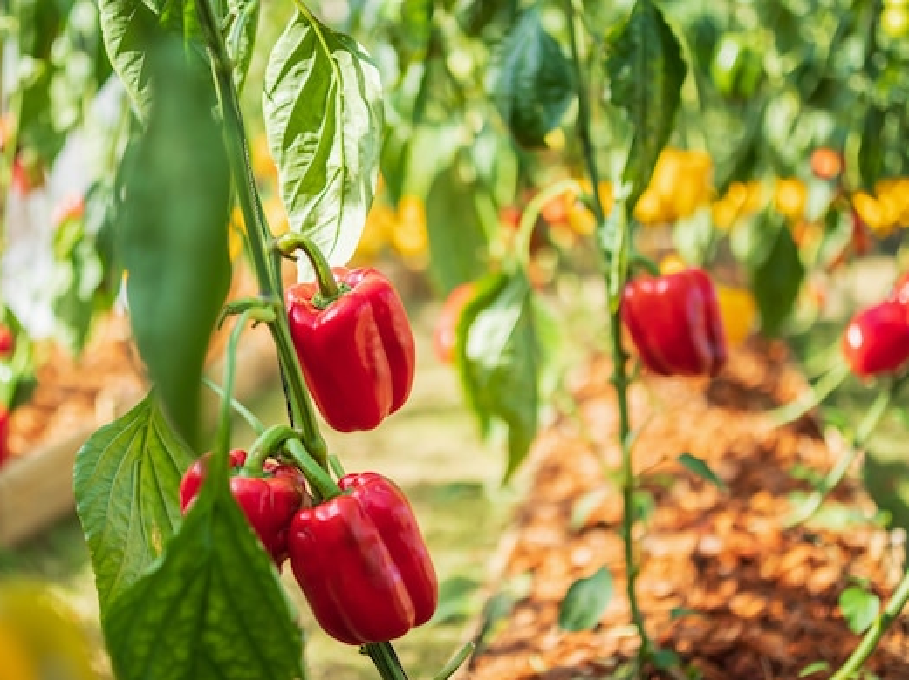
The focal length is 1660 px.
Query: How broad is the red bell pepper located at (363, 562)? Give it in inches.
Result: 2.7 in.
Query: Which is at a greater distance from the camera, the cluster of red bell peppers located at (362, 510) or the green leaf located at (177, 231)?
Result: The cluster of red bell peppers.
